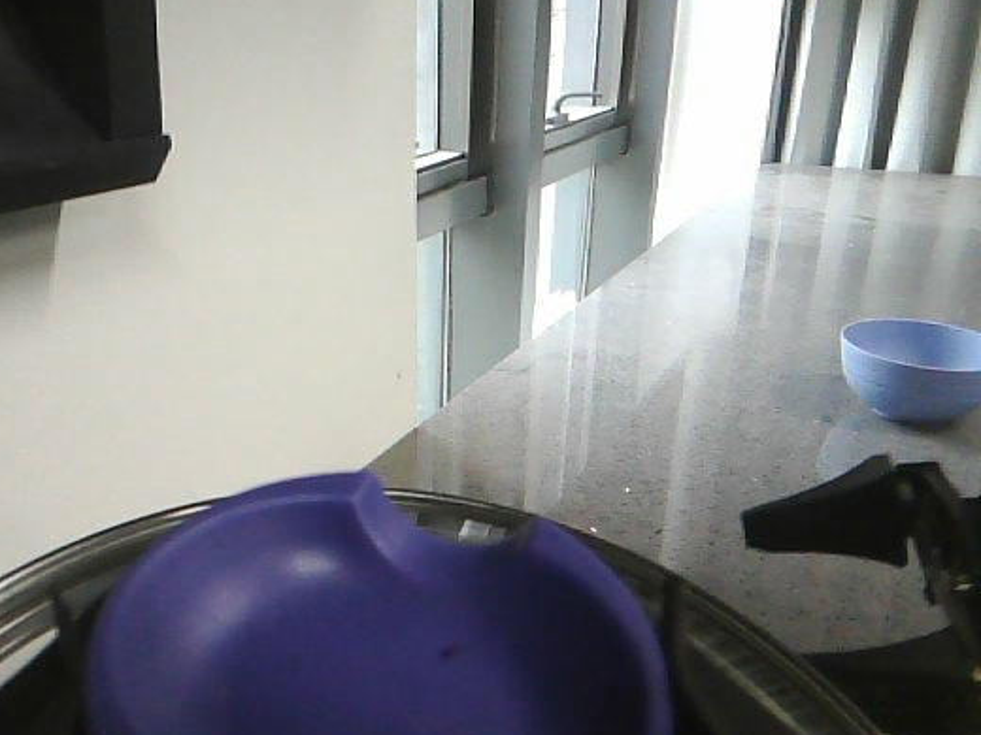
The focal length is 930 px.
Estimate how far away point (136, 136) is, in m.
0.430
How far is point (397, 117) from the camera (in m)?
0.745
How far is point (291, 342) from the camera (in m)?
0.690
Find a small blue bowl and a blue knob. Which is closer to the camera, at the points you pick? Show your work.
Small blue bowl: pixel (912, 368), depth ≈ 83.7 cm
Blue knob: pixel (378, 685), depth ≈ 9.0 cm
Comparison: 9.0 < 83.7
Closer to the camera: blue knob
